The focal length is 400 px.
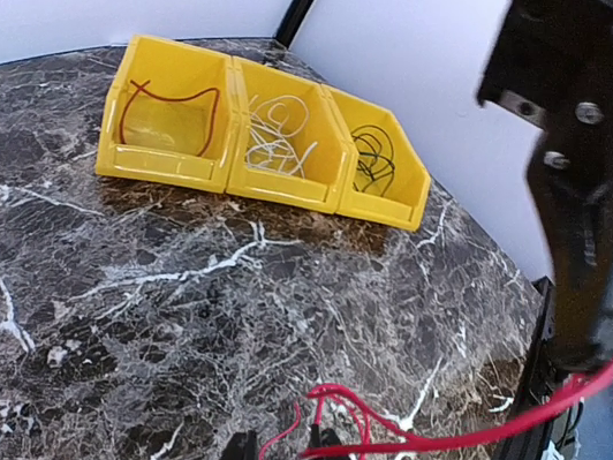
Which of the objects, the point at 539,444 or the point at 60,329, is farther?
the point at 539,444

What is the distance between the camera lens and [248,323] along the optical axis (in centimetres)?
31.4

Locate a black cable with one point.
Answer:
(375, 160)

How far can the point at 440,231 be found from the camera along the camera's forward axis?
21.69 inches

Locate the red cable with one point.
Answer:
[539, 415]

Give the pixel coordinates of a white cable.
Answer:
(278,137)

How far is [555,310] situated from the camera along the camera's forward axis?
7.5 cm

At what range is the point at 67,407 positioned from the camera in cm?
20.4

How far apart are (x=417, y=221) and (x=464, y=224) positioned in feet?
0.617

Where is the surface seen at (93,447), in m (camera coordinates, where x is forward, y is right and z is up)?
(0.197, -0.132, -0.138)

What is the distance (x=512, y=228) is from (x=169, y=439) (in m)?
0.659

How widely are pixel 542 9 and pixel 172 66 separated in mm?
413

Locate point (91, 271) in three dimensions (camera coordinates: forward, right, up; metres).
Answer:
(0.273, -0.166, -0.032)

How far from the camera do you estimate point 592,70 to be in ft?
0.262

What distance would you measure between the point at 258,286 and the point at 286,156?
0.580ft

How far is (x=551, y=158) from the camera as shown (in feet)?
0.336

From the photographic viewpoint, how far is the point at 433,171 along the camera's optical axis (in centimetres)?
72.6

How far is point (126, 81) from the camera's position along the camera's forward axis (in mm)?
325

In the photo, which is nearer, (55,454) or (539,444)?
(55,454)

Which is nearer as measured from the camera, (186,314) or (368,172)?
(186,314)
